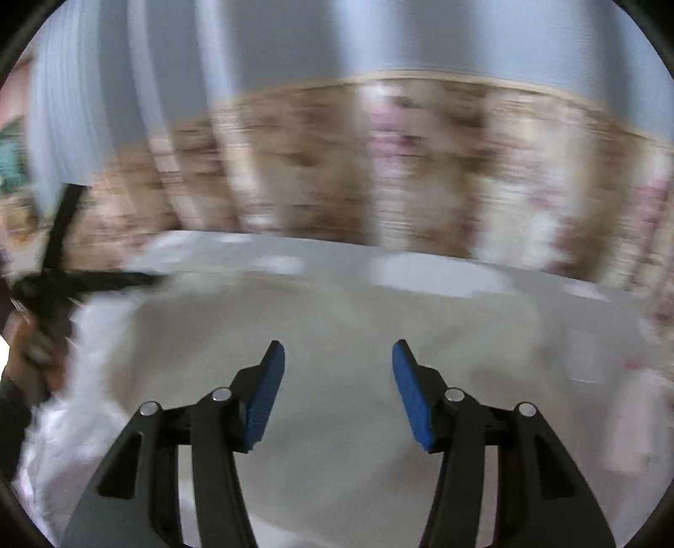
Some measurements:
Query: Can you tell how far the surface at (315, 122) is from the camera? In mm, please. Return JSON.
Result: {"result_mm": 373}
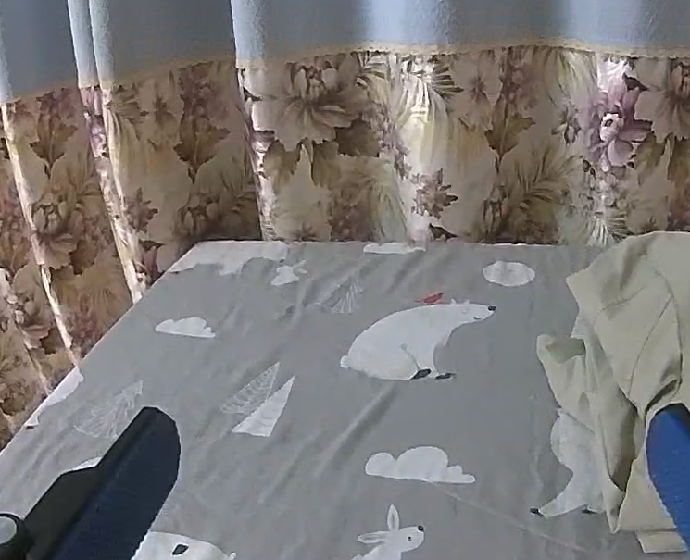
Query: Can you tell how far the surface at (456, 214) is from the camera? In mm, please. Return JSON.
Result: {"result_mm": 717}
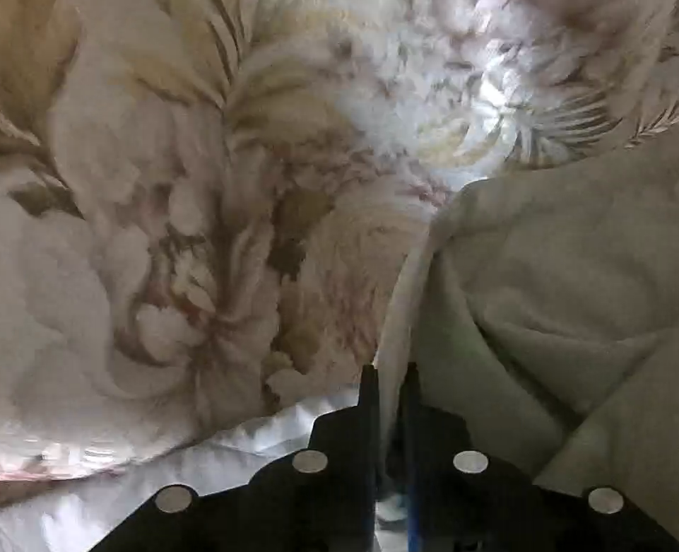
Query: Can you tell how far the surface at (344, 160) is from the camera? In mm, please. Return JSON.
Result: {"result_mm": 235}
